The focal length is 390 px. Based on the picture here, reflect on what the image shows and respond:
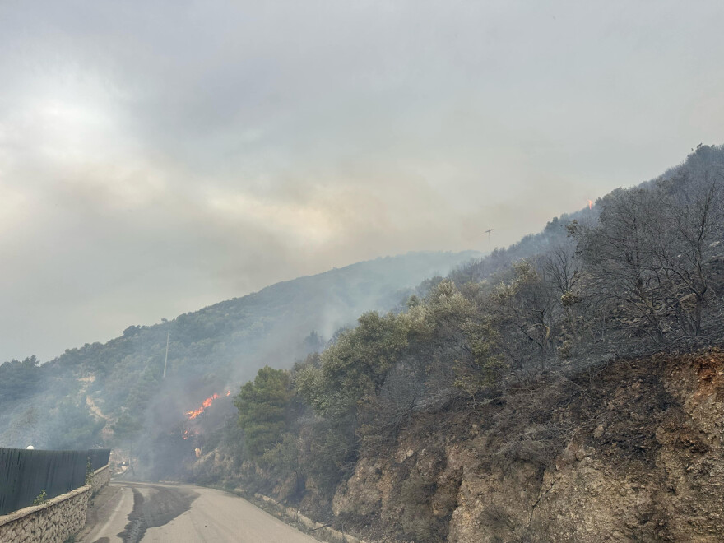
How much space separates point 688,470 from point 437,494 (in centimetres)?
947

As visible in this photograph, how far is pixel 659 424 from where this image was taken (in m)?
10.2

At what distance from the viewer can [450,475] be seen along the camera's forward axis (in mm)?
15891

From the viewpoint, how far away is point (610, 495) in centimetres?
1023

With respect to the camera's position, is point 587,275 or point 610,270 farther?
point 587,275

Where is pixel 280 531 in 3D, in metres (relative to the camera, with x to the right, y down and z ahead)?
(-4.82, 15.43, 23.09)

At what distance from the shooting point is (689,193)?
2806 centimetres

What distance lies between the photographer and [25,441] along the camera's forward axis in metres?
77.3

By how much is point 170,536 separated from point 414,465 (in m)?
13.9

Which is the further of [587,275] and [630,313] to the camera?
[587,275]

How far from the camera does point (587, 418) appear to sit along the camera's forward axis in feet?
40.4

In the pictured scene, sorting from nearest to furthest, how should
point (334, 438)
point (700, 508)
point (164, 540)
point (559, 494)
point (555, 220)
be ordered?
point (700, 508) → point (559, 494) → point (164, 540) → point (334, 438) → point (555, 220)

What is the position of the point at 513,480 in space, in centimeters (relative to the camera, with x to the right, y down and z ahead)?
(522, 720, 1337)

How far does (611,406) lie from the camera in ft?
39.2

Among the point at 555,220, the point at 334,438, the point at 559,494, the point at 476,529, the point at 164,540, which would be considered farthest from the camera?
the point at 555,220

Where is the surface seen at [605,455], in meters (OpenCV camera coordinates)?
(6.82, 5.14, 10.87)

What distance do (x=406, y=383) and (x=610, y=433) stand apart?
14237 millimetres

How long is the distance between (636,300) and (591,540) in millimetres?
9650

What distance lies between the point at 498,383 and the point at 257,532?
1642 centimetres

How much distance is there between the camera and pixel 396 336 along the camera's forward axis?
2586cm

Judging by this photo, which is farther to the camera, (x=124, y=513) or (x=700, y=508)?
(x=124, y=513)

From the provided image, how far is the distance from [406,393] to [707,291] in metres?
15.3

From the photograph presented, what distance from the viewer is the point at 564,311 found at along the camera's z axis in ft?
67.4
